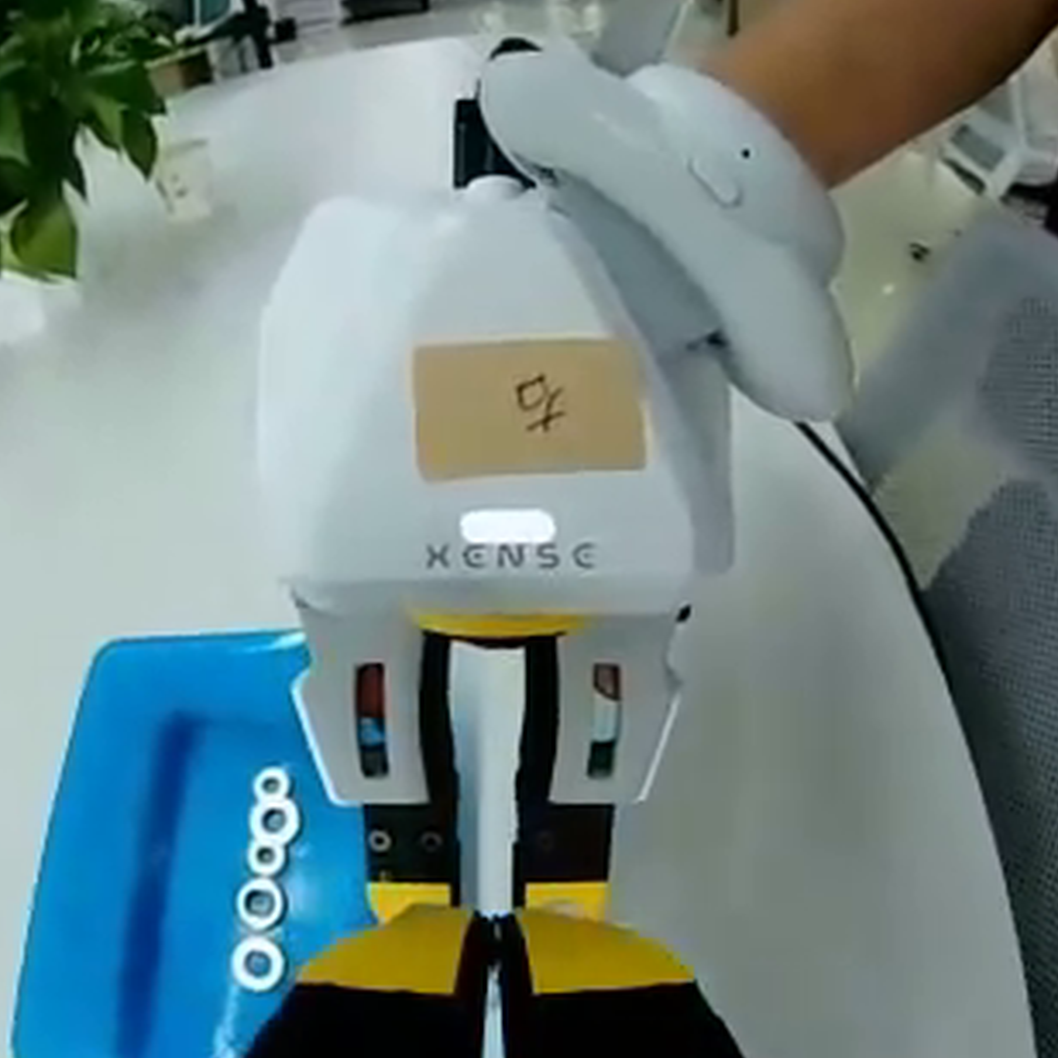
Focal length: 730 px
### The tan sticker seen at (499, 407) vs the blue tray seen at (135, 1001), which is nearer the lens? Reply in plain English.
The tan sticker, it seems.

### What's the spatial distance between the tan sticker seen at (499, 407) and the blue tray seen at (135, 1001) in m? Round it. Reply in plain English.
Estimated: 0.25 m.

